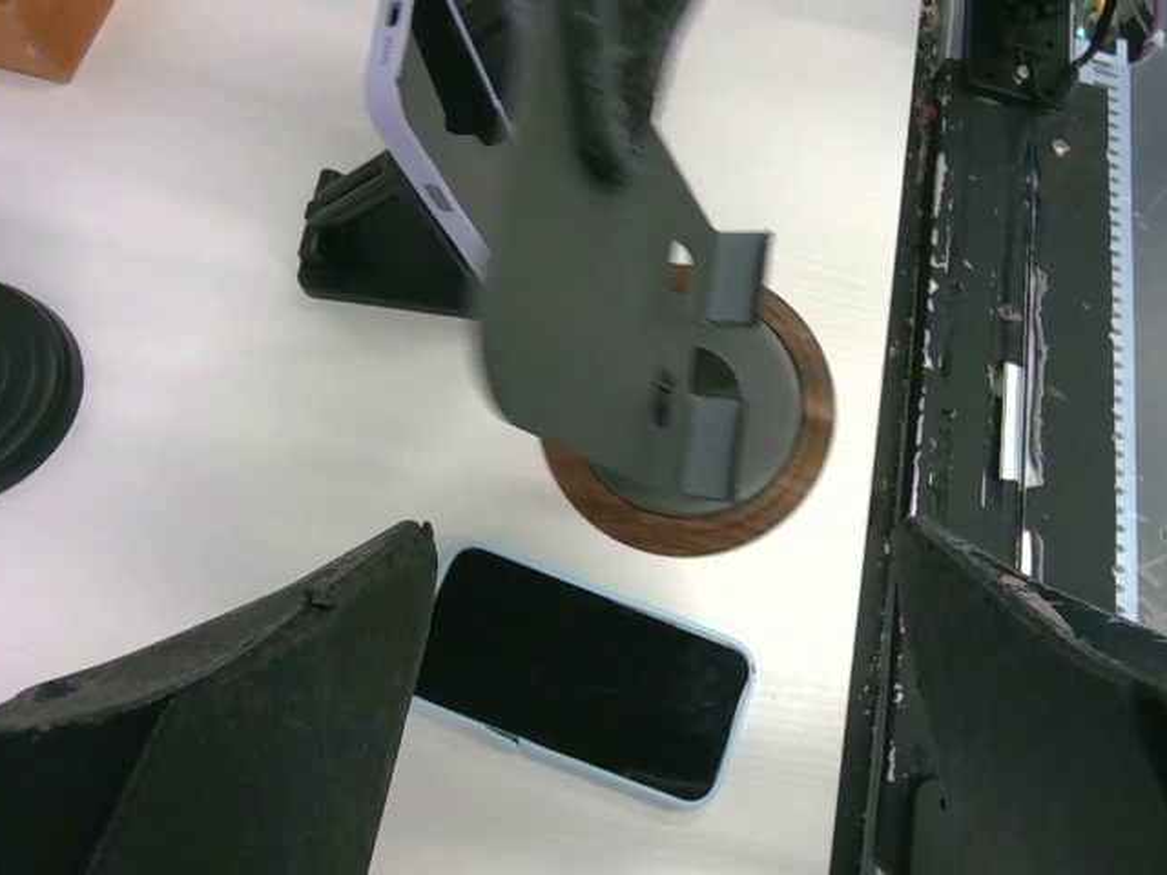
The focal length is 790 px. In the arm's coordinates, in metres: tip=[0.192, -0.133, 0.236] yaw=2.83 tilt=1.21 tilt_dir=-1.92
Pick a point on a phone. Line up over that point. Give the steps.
Phone: at (582, 671)
Where the gripper would land: (622, 635)
Gap right in the image ~ -0.018 m
Gap up in the image ~ -0.015 m
Image right, in the arm's axes = (cos(yaw), sin(yaw)) = (cos(2.83), sin(2.83)) = (-0.952, 0.307)
Image up, in the arm's axes = (-sin(yaw), cos(yaw)) = (-0.307, -0.952)
Move = gap right * image right + gap up * image up = -0.018 * (-0.952, 0.307) + (-0.015) * (-0.307, -0.952) = (0.022, 0.009) m
New position = tip + move = (0.192, -0.133) + (0.022, 0.009) = (0.214, -0.124) m
Distance to move = sqrt(0.022**2 + 0.009**2) = 0.024 m
Lined up before moving (within 0.02 m)? 0.024 >= 0.02, so no
